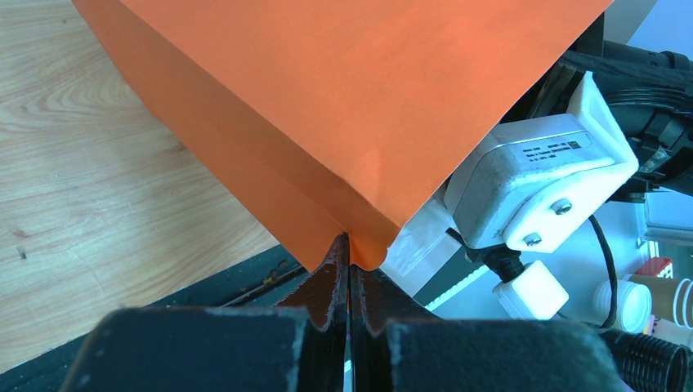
1. What is the true 3D distance from the spot at column 42, row 340 to the spot at column 664, row 264? Reply in plain English.
About 104cm apart.
2. Estimate how far from the lens the spot at column 520, row 213 is. Reply in plain English.
Around 11cm.
3. Length of the straight line joining the spot at column 86, row 273 and the spot at column 333, row 84? Reply in plain English.
Around 27cm, point to point.
4. Distance, the spot at column 115, row 291 to the spot at column 520, row 213? Reply in plain English.
Around 30cm.
